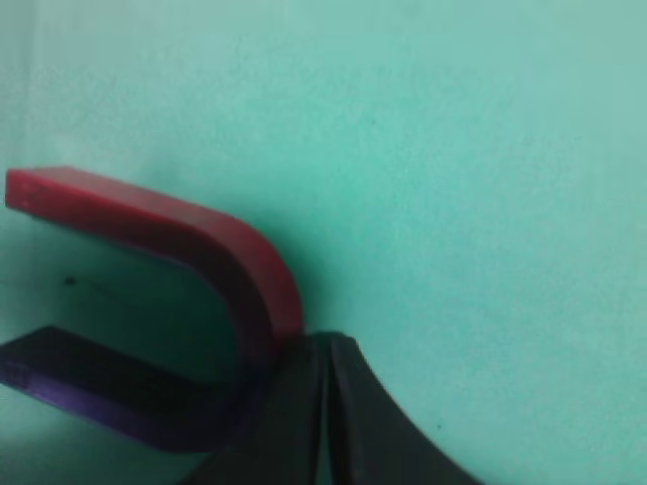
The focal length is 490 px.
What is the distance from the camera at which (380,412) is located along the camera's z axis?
79 mm

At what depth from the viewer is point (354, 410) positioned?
8.0 centimetres

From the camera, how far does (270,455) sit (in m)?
0.068

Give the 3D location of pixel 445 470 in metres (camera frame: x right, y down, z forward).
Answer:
(0.015, 0.031, 0.064)

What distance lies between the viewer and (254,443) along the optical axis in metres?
0.072

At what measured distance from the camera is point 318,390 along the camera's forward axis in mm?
90

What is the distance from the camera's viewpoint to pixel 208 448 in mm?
118

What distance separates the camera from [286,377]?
91 mm

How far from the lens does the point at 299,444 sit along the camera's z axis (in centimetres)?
7.1

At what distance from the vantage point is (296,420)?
7.7 centimetres

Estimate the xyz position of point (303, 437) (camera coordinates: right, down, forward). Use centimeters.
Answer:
(-0.3, 3.1, 7.4)
